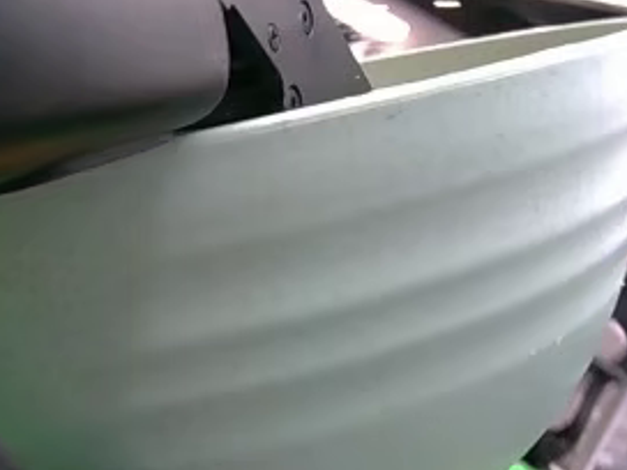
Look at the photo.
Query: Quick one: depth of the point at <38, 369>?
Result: Estimated at 9.1 cm.
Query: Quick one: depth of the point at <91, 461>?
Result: Estimated at 9.5 cm.
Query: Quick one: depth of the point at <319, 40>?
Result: Estimated at 11.4 cm.
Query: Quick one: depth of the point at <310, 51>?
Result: Estimated at 11.1 cm.
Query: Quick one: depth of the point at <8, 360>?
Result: Estimated at 9.0 cm.
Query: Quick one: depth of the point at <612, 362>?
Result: Estimated at 198.3 cm.
